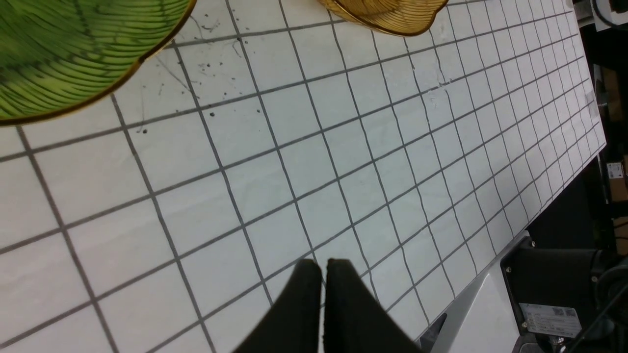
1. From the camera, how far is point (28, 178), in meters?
0.217 m.
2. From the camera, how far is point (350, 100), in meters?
0.379 m.
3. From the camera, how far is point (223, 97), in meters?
0.295 m.
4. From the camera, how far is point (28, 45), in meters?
0.218 m.
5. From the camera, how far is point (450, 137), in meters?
0.481 m.
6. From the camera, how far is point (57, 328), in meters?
0.219 m.
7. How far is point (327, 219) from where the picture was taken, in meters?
0.347 m.
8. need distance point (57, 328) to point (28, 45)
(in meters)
0.140 m.
